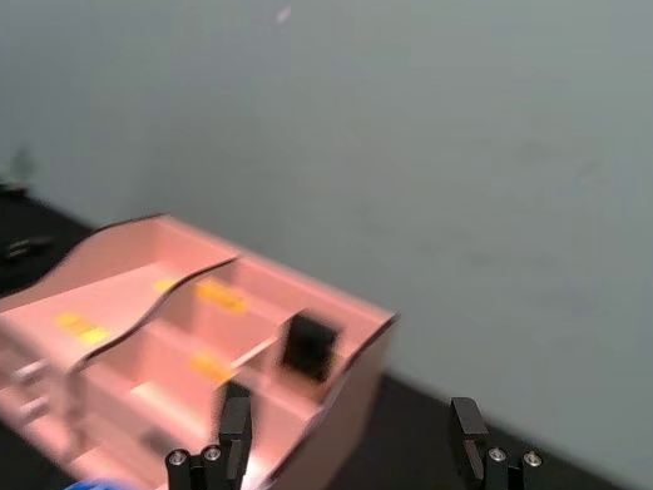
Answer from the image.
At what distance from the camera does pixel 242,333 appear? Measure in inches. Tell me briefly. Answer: Maybe 16.7 inches.
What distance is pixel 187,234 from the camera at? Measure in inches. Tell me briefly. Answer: Its depth is about 19.8 inches.
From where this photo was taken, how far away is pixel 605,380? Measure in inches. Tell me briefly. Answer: It's about 19.3 inches away.
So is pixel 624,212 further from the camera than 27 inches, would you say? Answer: No.
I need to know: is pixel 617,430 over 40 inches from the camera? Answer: No.
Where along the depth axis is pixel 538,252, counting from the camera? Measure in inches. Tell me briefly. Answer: I'd estimate 19.5 inches.
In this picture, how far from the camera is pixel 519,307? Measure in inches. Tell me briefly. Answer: Roughly 20.2 inches from the viewpoint.
